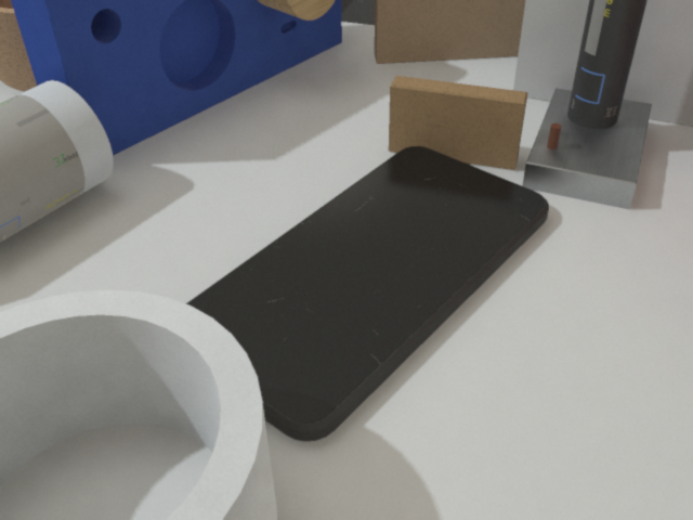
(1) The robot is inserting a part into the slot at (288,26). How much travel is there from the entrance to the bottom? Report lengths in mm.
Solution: 3 millimetres.
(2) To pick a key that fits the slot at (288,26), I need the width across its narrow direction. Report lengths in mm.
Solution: 5 millimetres.
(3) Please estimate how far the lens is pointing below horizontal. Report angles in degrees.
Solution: 41 degrees.
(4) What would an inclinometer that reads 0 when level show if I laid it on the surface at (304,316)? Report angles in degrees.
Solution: 0 degrees.
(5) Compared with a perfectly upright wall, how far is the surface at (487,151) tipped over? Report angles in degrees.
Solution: 0 degrees.
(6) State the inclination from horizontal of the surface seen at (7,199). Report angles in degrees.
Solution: 83 degrees.
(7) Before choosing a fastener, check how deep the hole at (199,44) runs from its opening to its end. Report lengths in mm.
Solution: 12 millimetres.
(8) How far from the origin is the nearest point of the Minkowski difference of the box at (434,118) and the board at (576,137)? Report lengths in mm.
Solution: 6 millimetres.
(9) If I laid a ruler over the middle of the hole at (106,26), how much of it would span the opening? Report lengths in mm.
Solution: 15 millimetres.
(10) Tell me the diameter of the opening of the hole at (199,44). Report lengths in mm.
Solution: 46 millimetres.
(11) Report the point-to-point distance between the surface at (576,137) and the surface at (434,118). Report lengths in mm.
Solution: 64 millimetres.
